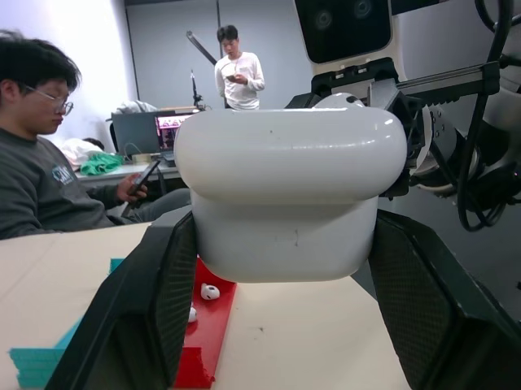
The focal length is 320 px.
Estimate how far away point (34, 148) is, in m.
0.895
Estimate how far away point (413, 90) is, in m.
0.151
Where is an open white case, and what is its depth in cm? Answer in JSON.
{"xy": [291, 188], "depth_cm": 7.4}
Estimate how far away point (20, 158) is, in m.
0.834
